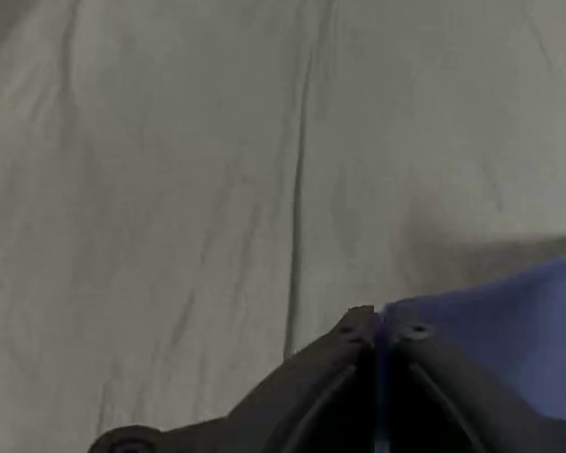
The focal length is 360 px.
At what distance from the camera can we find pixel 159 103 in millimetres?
265

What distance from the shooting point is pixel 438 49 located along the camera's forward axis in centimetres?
30.4

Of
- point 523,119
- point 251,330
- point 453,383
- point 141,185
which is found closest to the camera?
point 453,383

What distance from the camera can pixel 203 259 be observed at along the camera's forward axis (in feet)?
0.71

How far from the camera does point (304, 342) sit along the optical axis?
19.8cm

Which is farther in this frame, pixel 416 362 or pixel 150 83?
pixel 150 83

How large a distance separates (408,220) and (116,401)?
21.5 cm

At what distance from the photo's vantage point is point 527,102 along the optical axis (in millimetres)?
279

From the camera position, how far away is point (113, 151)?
0.25 meters

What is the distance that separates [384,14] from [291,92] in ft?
0.53

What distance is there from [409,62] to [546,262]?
217mm

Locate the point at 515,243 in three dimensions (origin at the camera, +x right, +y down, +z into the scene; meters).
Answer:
(0.165, 0.018, 0.221)

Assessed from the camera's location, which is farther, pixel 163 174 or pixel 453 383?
pixel 163 174

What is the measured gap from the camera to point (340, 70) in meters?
0.28

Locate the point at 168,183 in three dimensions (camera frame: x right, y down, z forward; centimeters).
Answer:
(-7.8, -2.7, 23.7)

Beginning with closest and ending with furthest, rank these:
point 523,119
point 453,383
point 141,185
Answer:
point 453,383 → point 141,185 → point 523,119

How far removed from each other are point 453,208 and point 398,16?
0.23 metres

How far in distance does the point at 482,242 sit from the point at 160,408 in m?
0.23

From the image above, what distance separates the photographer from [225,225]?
22.6cm

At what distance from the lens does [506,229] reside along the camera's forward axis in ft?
0.74

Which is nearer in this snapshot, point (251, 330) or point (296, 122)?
point (251, 330)

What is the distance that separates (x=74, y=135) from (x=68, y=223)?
0.07m

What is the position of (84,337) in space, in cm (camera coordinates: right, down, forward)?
(-12.2, 6.9, 19.5)
